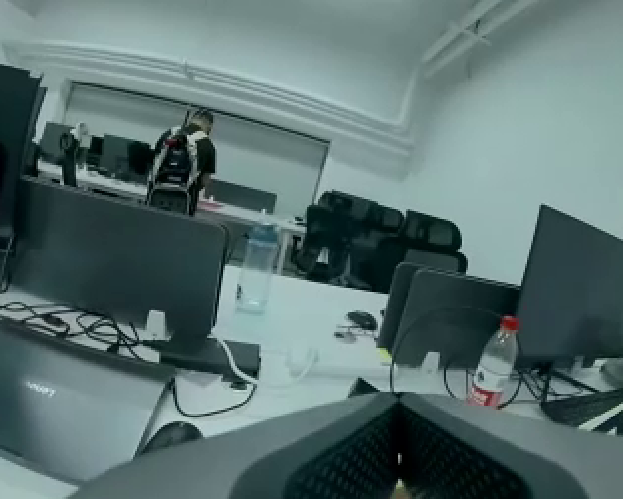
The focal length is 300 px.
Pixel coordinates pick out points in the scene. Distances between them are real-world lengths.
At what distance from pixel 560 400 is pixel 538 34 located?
2523 millimetres

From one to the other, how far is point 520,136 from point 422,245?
1190 mm

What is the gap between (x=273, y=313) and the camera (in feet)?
2.91

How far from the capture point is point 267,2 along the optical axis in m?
2.96

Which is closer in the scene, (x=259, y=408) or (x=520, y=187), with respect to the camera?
(x=259, y=408)

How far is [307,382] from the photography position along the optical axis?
0.58 m

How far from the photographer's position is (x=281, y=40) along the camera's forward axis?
3085 mm

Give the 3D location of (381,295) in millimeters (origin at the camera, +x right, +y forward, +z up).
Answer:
(294, 1260, -200)

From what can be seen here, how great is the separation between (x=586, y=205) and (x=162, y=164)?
274.8cm

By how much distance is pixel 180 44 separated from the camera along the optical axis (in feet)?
10.06

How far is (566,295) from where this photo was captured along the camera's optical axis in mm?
534

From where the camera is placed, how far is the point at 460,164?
7.774 ft

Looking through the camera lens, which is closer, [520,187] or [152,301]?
[152,301]

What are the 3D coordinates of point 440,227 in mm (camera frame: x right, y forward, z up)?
(636, 1390, 111)

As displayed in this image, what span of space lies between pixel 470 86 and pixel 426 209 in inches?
52.87

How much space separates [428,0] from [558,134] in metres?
2.09

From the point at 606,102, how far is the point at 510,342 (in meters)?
1.58

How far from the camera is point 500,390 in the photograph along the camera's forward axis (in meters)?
0.45

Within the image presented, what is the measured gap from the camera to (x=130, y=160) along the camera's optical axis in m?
3.49

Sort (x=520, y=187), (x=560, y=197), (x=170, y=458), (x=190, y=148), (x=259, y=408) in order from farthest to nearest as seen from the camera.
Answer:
(x=190, y=148)
(x=520, y=187)
(x=560, y=197)
(x=259, y=408)
(x=170, y=458)

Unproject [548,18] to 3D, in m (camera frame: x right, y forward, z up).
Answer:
(1.636, 1.424, 1.775)

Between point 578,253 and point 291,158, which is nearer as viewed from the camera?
point 578,253

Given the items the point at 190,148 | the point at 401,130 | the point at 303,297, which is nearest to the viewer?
the point at 303,297
